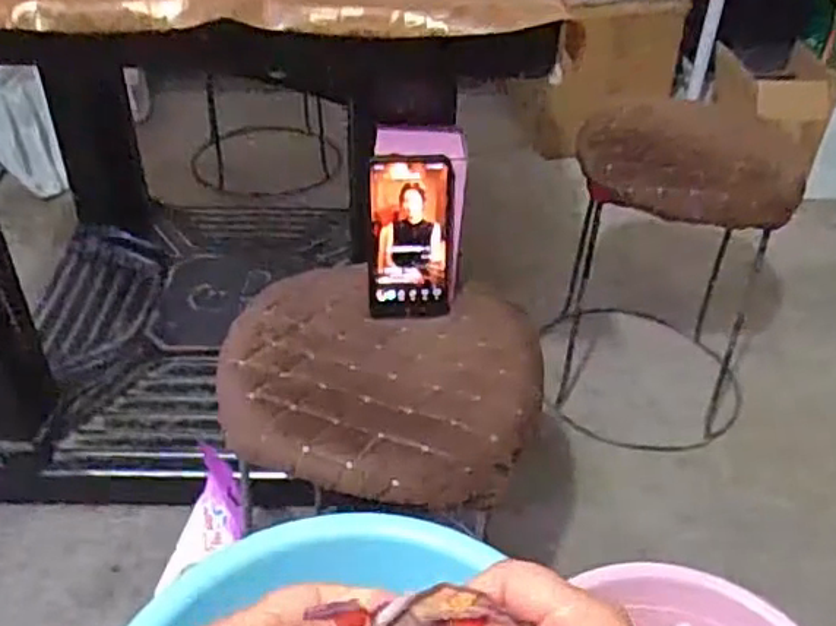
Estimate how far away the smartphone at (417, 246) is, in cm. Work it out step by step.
Edge pixels: (411, 155), (411, 317)
Actual size across the view ≈ 15.1 cm
Size in pixels = 317 − 155 = 162 px
Focal length ≈ 820 px
Depth = focal length × actual size ÷ size in pixels = 820 × 15.1 ÷ 162 = 76.4 cm
